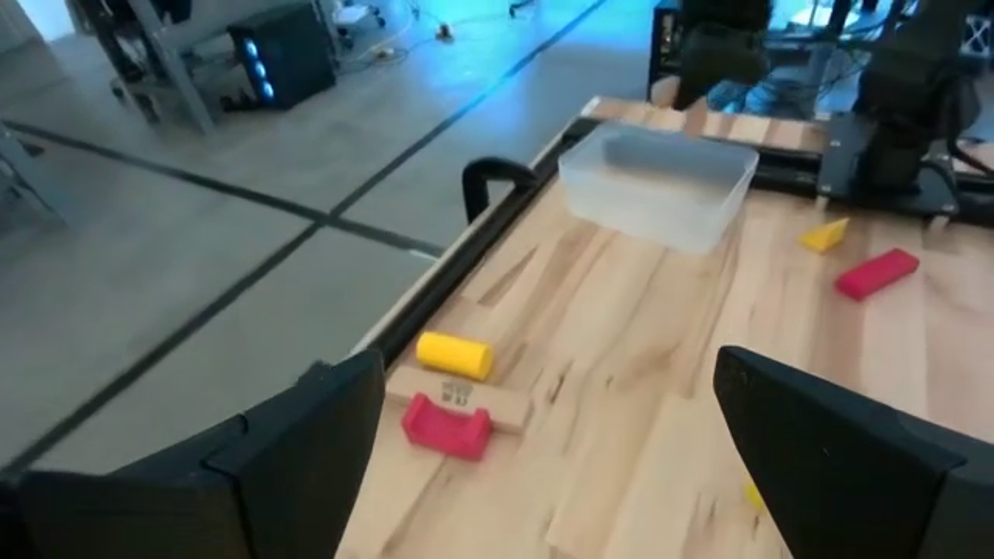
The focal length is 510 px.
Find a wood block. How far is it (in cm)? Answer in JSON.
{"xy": [457, 395], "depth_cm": 40.6}
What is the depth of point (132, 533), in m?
0.045
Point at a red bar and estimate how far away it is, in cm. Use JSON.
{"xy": [886, 269], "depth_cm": 46.2}
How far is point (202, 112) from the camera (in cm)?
300.3
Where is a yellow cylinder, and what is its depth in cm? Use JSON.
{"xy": [451, 354], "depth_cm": 42.9}
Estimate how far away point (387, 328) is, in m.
0.470
